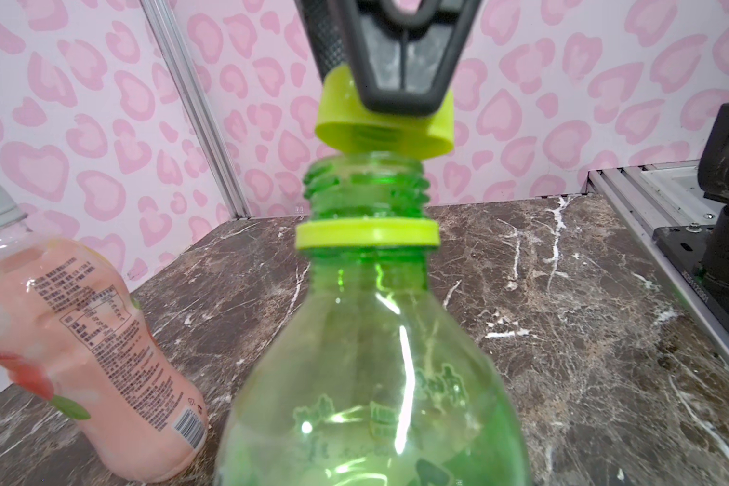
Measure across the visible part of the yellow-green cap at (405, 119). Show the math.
True size ≈ 2.9 cm
Edges: (320, 103), (453, 129)
Size in the image = √((453 - 320)² + (129 - 103)²) = 136 px
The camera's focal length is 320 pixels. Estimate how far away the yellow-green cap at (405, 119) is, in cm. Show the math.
Depth = focal length × true size / size in the image = 320 × 2.9 / 136 = 6.8 cm
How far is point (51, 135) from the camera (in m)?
0.46
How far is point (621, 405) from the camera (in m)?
0.23
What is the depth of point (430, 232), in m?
0.06
